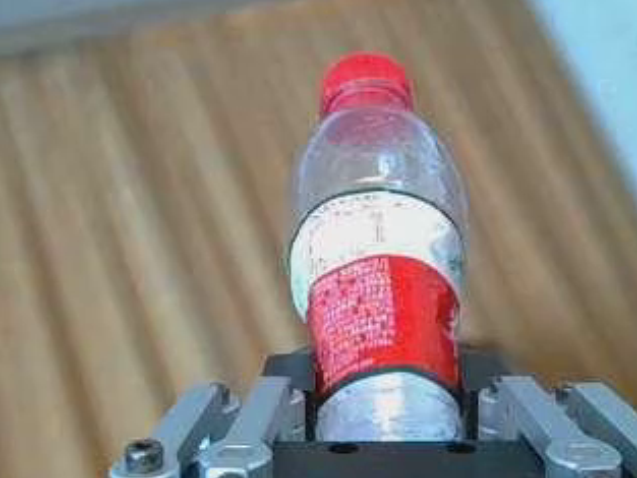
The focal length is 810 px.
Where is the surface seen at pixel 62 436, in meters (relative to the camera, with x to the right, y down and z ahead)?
(-0.661, 0.507, 2.125)

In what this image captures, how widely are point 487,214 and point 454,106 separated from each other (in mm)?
424

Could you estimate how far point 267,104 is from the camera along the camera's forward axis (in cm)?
266.2

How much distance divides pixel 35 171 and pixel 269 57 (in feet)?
2.857

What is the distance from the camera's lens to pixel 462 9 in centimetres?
309.2

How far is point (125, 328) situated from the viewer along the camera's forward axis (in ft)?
7.389

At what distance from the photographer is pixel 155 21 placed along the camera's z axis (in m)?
2.574

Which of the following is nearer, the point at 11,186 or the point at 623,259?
the point at 11,186

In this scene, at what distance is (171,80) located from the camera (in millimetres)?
2568

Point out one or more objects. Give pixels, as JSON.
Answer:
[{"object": "bottle", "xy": [377, 261]}]

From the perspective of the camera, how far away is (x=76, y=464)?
2.114 m

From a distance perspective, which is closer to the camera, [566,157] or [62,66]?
[62,66]

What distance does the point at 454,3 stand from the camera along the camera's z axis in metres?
3.092

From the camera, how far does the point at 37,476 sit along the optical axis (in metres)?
2.089

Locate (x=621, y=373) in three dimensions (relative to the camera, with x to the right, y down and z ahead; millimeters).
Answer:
(1018, 448, 2689)

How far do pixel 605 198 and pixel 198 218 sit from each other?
1.560 meters

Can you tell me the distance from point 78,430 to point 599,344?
1723mm

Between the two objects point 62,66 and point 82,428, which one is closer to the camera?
point 82,428
